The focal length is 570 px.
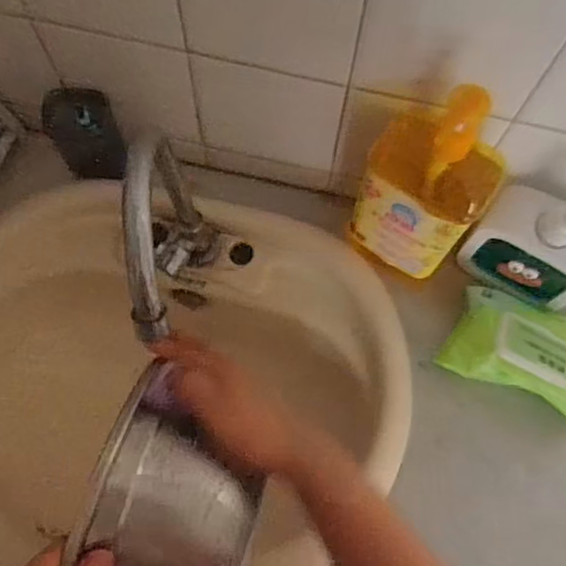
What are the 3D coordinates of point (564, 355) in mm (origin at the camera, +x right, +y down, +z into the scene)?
(291, 75, 588)

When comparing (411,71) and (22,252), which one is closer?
(411,71)

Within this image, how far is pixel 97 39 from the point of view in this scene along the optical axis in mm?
629

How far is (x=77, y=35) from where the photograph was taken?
62.2 cm

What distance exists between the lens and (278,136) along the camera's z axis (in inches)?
25.56

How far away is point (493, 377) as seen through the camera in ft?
1.912

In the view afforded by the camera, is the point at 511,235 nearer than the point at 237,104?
Yes

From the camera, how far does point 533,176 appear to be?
562 mm

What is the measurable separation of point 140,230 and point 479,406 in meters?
0.464

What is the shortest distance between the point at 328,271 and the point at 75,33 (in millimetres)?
369

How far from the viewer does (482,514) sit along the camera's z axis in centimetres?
62.7

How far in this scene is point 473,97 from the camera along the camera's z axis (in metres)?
0.430

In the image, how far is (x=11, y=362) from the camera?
0.621m

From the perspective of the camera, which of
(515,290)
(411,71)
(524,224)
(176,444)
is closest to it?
(176,444)

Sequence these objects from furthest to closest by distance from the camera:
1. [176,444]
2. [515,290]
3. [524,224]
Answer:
[515,290] → [524,224] → [176,444]

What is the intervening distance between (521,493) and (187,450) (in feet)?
1.370

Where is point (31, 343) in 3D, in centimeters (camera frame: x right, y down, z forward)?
(-27.8, 6.8, 63.1)

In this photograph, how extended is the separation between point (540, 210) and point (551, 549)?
348mm

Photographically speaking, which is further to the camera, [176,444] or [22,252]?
[22,252]

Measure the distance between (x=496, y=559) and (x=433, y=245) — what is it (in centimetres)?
35.4

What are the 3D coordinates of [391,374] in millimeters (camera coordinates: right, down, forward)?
(114, 96, 595)

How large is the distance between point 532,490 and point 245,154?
48.6 centimetres

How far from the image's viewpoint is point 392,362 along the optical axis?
0.596 m
